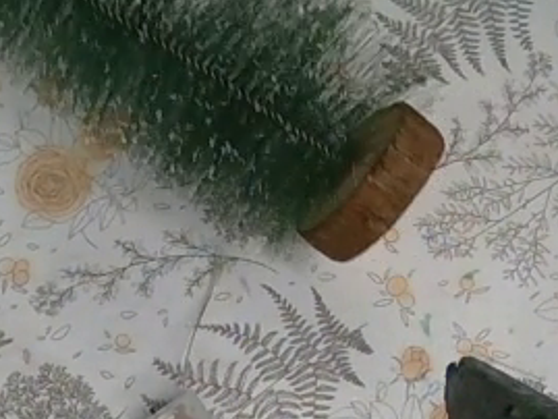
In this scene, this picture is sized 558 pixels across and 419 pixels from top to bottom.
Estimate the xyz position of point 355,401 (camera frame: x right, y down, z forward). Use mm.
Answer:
(41, 104, 437)

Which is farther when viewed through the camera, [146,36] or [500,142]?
[500,142]

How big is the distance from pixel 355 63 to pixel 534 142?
0.120m

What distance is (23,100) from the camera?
0.439 meters

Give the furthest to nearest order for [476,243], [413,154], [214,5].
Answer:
[476,243]
[214,5]
[413,154]

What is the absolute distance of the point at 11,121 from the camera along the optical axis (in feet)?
1.424

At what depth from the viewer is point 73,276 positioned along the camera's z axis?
0.418m

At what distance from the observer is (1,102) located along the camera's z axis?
0.436 meters

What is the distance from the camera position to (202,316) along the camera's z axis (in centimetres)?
43.0

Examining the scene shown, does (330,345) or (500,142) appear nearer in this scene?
(330,345)

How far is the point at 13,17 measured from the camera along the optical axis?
1.373 feet

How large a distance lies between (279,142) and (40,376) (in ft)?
0.555

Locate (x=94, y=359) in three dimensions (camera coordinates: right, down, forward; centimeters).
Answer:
(-9.6, 7.8, 40.9)

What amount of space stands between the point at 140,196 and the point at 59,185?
0.144 ft

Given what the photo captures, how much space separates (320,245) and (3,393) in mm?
175

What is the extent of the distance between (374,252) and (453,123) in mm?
98

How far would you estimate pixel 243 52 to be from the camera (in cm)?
41.4

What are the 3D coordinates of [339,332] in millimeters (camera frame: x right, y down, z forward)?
(32, 68, 445)

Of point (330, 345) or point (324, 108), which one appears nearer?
point (324, 108)

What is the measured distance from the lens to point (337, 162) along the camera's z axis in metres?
0.397

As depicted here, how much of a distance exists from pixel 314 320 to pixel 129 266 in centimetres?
10.5

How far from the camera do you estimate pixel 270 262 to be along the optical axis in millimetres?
447

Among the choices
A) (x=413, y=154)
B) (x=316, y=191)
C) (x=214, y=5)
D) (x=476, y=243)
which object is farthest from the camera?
(x=476, y=243)
